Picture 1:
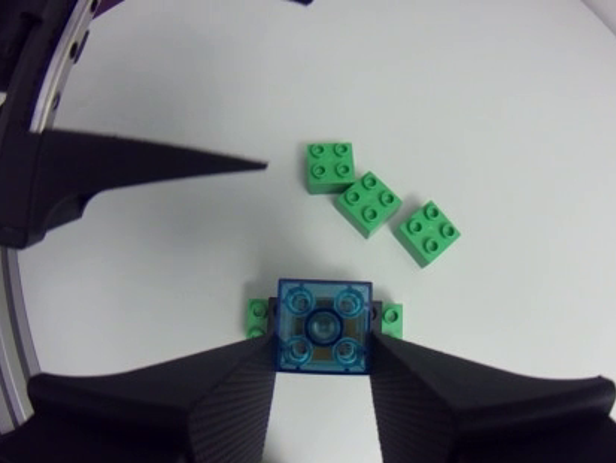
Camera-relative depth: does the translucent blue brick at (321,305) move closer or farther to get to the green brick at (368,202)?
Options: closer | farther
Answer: farther
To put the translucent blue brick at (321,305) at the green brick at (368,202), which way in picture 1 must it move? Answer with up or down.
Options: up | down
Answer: up
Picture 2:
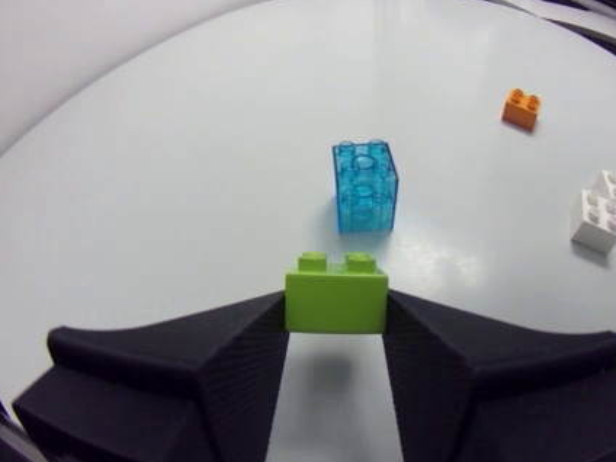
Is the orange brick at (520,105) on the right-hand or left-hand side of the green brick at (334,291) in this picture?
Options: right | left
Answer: right
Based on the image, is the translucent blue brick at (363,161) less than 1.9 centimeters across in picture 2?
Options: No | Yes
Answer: No
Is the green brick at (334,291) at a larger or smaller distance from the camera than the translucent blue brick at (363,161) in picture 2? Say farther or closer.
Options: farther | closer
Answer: closer
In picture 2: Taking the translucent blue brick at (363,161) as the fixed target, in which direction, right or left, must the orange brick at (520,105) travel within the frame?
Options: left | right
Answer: left
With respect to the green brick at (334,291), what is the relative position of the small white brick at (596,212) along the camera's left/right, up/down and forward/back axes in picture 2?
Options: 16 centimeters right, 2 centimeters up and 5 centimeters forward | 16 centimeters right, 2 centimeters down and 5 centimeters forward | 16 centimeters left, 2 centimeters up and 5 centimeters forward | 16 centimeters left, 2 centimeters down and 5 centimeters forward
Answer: 16 centimeters right, 2 centimeters up and 5 centimeters forward
